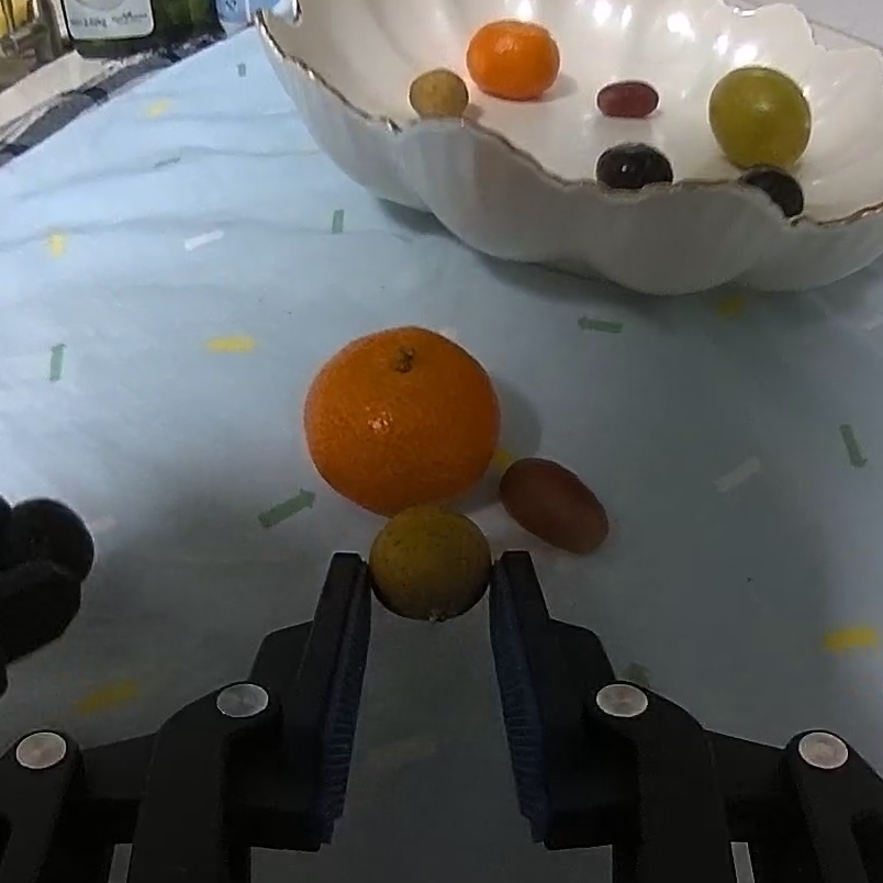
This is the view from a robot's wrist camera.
**If the photo were cut vertically halfway between the red grape @ <555, 504> and the green grape @ <758, 114>, would the green grape @ <758, 114> be on the left or right piece?
a) left
b) right**
b

**If this photo were printed on clear film and viewed from the back, would the green grape @ <758, 114> be on the right or left of the red grape @ <555, 504>?
a) right
b) left**
b

**If a fog effect that thickens with distance were added to this image, which of the green grape @ <758, 114> or the red grape @ <555, 504> would look more washed out?
a) the green grape
b) the red grape**
a

**If depth is the z coordinate along the optical axis, pointing away from the lens, is the depth of the small yellow-brown fruit @ <428, 562> lower than that of the green grape @ <758, 114>?
a) yes
b) no**
a

